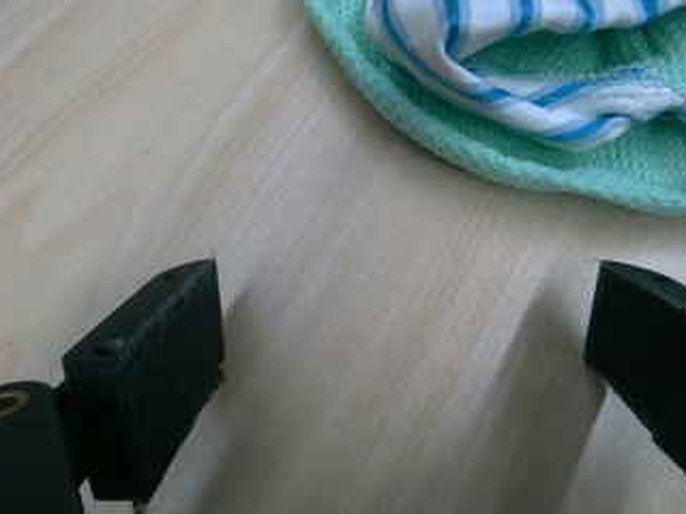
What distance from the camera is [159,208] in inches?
4.57

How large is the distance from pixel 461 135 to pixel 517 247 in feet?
0.101

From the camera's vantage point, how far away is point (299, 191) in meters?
0.116

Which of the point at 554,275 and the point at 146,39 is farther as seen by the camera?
the point at 146,39

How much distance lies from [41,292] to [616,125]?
0.464 ft

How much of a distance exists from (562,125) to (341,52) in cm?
5.9

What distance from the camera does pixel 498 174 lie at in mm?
112

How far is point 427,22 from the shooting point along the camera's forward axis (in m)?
0.102

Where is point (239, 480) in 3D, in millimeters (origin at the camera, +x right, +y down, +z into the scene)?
(-21, 46, 97)

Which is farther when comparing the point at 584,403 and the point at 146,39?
the point at 146,39

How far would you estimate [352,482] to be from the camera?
0.096m

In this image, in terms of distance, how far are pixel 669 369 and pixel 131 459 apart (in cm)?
8.0

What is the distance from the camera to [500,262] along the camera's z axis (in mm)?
108

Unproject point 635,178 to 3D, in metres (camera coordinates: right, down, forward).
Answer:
(0.073, -0.019, 0.111)

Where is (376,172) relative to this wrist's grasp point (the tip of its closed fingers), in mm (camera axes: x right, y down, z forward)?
(-6, -29, 4)

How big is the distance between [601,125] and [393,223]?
55 mm

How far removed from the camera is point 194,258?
4.40 inches

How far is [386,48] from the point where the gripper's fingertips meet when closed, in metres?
0.060

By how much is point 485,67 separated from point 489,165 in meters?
0.026

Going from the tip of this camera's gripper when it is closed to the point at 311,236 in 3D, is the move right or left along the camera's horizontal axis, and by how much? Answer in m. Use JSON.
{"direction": "left", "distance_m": 0.022}

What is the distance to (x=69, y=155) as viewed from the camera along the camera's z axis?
12.2 centimetres

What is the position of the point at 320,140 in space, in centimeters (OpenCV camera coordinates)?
(-0.6, -3.0, 12.0)

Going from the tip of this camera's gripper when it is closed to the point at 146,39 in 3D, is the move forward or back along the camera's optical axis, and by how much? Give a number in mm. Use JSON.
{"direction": "forward", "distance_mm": 19}

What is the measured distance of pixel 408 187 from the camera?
0.115m
